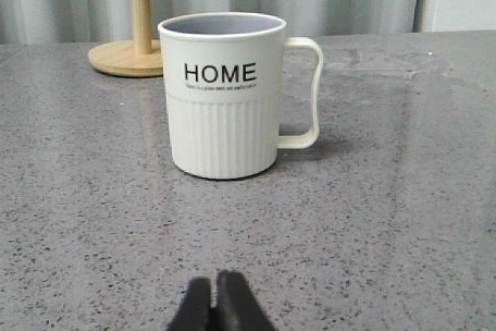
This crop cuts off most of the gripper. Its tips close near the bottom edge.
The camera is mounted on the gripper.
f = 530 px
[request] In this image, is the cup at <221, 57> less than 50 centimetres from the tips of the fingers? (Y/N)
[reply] Y
